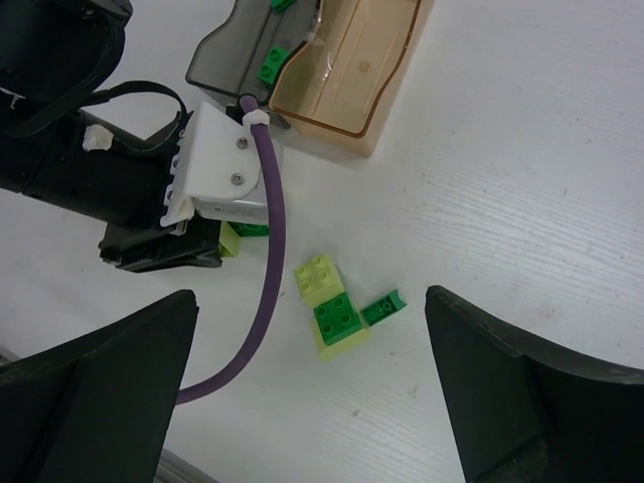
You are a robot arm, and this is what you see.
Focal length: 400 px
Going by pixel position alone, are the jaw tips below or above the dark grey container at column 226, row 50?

below

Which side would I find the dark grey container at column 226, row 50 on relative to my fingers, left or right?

left

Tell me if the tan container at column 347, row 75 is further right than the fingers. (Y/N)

Y

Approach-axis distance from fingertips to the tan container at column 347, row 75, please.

26.5 cm

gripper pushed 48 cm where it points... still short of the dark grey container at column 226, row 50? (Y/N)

N

